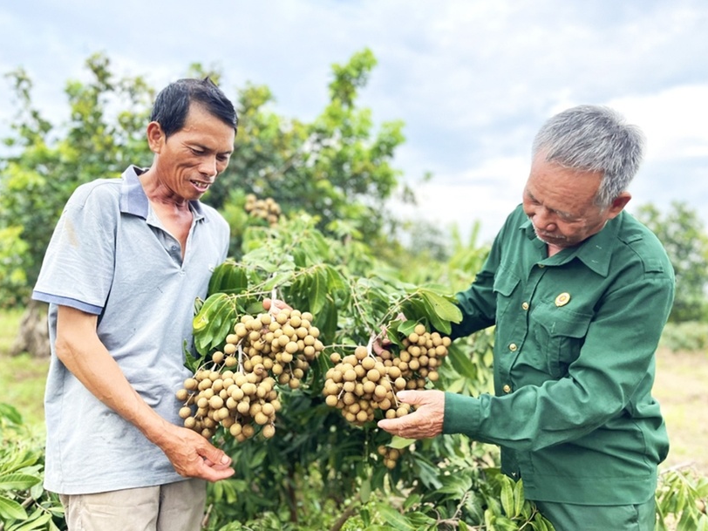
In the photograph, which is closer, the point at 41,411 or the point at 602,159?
the point at 602,159

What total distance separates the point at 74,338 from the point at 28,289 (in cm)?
606

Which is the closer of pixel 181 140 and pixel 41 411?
pixel 181 140

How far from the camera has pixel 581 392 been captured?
1.59m

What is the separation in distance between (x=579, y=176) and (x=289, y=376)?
98 cm

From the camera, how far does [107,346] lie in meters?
1.75

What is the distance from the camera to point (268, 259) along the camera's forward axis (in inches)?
94.3

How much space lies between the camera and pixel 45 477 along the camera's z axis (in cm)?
178

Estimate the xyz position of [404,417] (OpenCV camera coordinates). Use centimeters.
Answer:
(14, 42, 168)

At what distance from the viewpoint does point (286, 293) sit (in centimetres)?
214

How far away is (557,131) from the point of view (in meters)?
1.57

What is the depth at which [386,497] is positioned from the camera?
2.65m

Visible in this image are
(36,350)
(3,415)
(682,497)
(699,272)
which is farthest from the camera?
(699,272)

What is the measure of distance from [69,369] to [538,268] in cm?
136

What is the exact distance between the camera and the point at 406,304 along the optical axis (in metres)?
2.05

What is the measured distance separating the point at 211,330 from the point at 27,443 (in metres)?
1.30

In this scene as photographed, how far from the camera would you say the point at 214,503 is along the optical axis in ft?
8.96

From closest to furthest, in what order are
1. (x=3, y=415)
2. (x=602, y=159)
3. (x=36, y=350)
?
(x=602, y=159) → (x=3, y=415) → (x=36, y=350)

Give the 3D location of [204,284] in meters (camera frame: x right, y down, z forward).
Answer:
(-0.48, 0.06, 1.95)

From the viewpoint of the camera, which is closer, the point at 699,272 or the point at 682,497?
the point at 682,497

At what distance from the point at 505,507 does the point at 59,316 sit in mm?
1415

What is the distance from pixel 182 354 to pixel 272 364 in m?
0.30

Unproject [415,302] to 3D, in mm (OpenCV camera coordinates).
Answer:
(201, 120, 1995)
